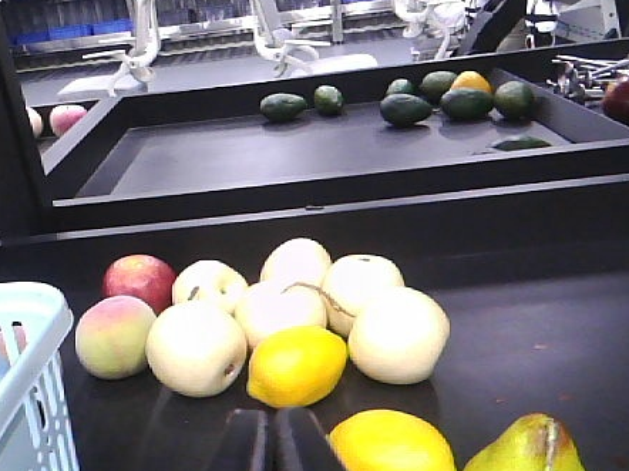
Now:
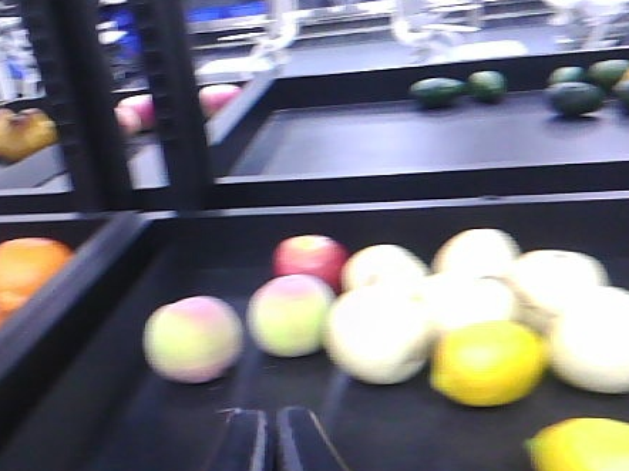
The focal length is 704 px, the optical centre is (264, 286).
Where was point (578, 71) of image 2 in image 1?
[407, 83]
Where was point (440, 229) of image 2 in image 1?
[266, 241]
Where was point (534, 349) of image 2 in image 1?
[335, 350]
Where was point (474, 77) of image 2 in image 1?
[317, 91]
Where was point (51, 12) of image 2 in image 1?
out of view
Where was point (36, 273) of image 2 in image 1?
out of view
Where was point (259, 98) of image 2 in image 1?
[101, 119]
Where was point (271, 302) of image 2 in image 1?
[93, 325]
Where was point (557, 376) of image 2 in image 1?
[361, 372]
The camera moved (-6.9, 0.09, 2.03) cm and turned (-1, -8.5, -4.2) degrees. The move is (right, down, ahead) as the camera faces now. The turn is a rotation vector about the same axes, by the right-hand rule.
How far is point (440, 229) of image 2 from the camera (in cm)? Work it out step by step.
Same point in image 1: (266, 241)
Lens distortion: small
With the camera's turn undone = (266, 241) rotated by (1, 8.5, 4.2) degrees = (375, 232)
Disparity in x = 375 - 440 = -65 px
Pixels from centre = 375 - 264 = 111 px
Depth = (focal length * move right - pixels from centre * move ahead) / disparity = (704 * (-6.9) - 111 * 2.03) / (-65) = (-4857.6 - 225.33) / (-65) = -5082.93 / (-65) = 78.2 cm
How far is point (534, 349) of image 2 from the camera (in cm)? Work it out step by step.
Same point in image 1: (335, 350)
Lens distortion: small
With the camera's turn undone = (335, 350) rotated by (1, 8.5, 4.2) degrees = (438, 348)
Disparity in x = 438 - 534 = -96 px
Pixels from centre = 438 - 264 = 174 px
Depth = (focal length * move right - pixels from centre * move ahead) / disparity = (704 * (-6.9) - 174 * 2.03) / (-96) = (-4857.6 - 353.22) / (-96) = -5210.82 / (-96) = 54.3 cm
